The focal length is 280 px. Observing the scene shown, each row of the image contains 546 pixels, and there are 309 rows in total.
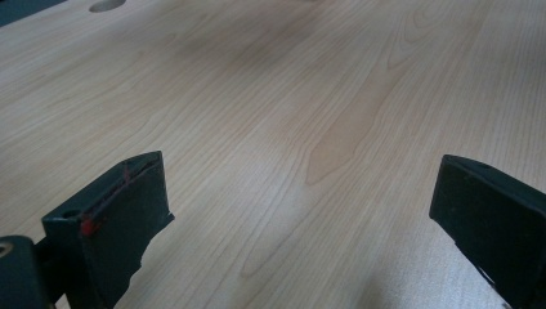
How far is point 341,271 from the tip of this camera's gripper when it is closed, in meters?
0.05

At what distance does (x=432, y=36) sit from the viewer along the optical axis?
0.25 metres

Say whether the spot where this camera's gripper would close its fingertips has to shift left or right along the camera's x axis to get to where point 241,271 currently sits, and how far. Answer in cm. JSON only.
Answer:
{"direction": "left", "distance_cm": 2.4}

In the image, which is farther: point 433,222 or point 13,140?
point 13,140

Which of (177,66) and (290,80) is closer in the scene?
(290,80)

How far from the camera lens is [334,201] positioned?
14.7 cm

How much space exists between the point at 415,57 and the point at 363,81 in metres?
0.06

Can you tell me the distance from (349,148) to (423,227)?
5.9cm

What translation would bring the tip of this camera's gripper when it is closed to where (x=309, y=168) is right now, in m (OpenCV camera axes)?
(0.012, 0.000, 0.050)

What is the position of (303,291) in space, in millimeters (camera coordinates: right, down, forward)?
(13, 59, 119)

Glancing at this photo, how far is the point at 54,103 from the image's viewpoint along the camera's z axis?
0.771 feet

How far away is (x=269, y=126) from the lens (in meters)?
0.19

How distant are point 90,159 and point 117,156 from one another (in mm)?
19

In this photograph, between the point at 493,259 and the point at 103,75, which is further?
the point at 103,75

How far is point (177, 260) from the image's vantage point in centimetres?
13.4

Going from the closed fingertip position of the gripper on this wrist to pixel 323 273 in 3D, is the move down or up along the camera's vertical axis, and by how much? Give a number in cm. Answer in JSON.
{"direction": "down", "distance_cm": 4.5}

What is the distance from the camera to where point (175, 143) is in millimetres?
188

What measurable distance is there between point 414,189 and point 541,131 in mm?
92

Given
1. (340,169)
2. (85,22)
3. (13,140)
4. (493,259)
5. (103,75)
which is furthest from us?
(85,22)

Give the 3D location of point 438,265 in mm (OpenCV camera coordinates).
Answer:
(72, 48, 121)

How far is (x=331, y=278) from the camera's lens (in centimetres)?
12.1

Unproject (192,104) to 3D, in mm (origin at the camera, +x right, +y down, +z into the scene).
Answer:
(-62, -38, 214)

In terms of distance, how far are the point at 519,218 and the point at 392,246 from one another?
7.0 centimetres

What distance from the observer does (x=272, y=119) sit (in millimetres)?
195

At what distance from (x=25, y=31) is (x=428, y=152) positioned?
1.543 feet

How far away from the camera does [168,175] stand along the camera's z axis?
0.557 feet

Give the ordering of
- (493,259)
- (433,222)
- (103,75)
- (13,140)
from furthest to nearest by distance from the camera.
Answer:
(103,75) → (13,140) → (433,222) → (493,259)
